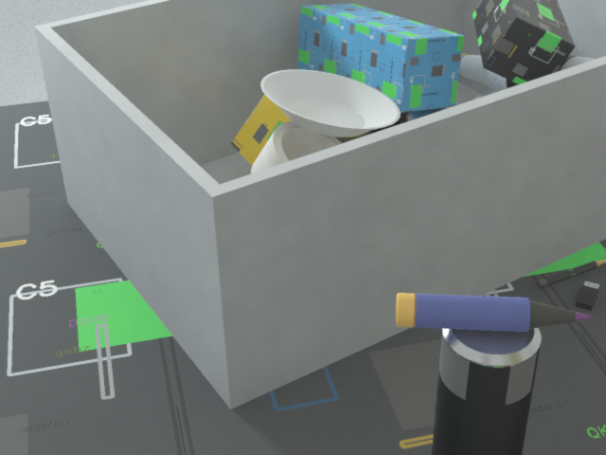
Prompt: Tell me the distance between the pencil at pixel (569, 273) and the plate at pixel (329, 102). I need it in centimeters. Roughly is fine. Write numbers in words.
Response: Thirty centimetres.

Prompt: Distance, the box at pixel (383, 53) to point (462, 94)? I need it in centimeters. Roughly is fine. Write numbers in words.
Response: Thirty-six centimetres.

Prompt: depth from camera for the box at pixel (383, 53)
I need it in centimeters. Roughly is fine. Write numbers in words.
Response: Ninety-seven centimetres.

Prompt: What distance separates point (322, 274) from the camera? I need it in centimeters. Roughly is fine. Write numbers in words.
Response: Seventy-nine centimetres.

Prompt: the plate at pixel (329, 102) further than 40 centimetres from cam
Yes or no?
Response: Yes.

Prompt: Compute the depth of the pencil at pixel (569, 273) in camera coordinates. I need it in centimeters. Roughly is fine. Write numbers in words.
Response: Ninety-five centimetres.

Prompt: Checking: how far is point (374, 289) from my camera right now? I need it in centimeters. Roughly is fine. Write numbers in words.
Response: Eighty-four centimetres.

